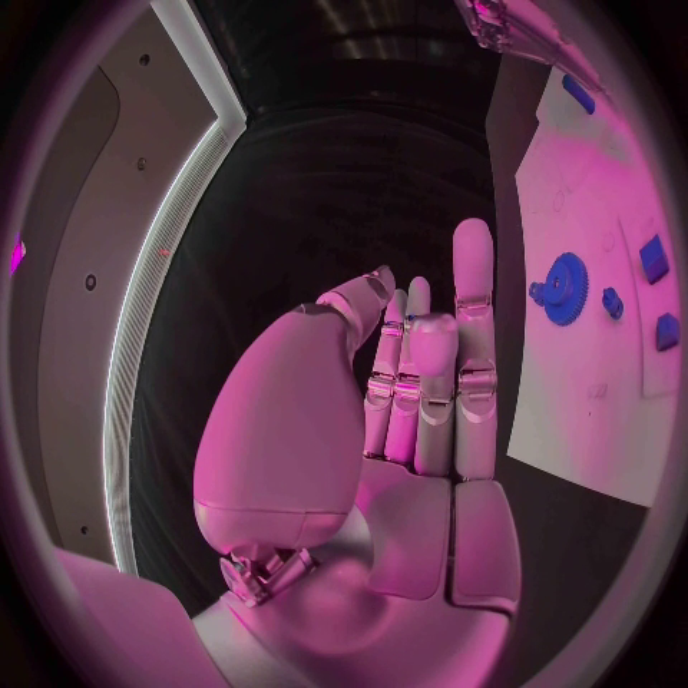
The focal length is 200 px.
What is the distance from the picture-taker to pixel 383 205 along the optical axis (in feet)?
1.999

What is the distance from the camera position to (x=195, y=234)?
0.829 metres

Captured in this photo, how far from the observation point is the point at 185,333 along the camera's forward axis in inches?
28.77

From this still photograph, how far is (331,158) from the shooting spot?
700mm

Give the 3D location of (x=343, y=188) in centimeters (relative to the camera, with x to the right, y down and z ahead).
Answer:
(-1.5, -48.0, 65.7)

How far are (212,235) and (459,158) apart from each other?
3.837 feet

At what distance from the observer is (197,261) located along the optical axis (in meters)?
0.785

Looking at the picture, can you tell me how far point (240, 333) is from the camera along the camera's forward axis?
66.1cm

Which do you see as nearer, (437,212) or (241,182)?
(437,212)

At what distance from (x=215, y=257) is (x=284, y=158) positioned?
0.511 meters

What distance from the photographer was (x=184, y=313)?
2.464 feet

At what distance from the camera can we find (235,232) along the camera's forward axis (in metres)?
0.749

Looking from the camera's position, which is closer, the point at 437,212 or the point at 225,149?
the point at 437,212

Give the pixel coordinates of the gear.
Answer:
(562, 288)

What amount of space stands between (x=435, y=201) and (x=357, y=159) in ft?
1.152

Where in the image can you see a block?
(654, 258)

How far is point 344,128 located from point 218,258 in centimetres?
77.8

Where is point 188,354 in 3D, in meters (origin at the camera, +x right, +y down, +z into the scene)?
(-0.714, 0.033, 0.709)
